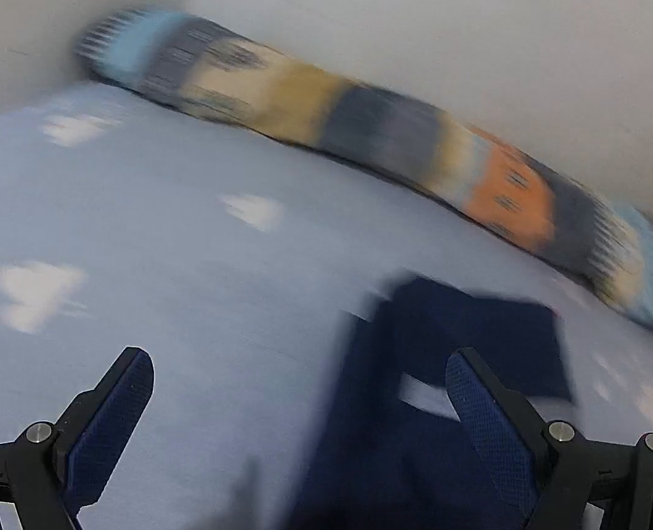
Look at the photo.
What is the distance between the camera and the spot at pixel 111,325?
approximately 28.4 cm
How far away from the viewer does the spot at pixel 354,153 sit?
approximately 66.4 cm
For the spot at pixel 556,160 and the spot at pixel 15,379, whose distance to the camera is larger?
the spot at pixel 556,160
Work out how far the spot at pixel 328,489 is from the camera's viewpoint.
approximately 23.7 cm
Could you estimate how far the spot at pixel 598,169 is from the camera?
approximately 102.3 cm
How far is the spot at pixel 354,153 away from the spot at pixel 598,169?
approximately 95.6 cm
